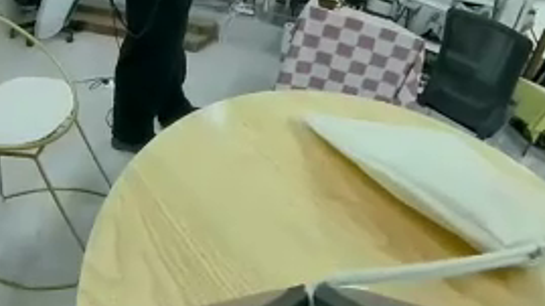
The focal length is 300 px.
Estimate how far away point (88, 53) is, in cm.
222.6
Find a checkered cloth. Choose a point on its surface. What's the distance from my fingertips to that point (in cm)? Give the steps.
Where the fingertips would meet: pixel (326, 282), depth ≈ 11.0 cm
Checkered cloth: pixel (341, 51), depth ≈ 149.0 cm
Ahead = object depth - fingertip depth = 149.0 - 11.0 = 138.0 cm
Right of the fingertips ≈ 17.2 cm
Down from the fingertips ≈ -50.6 cm
Total distance = √(ahead² + right² + down²) = √(138.0² + 17.2² + (-50.6)²) = 148.0 cm
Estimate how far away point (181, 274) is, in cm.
16.4
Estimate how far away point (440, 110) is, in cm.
176.1
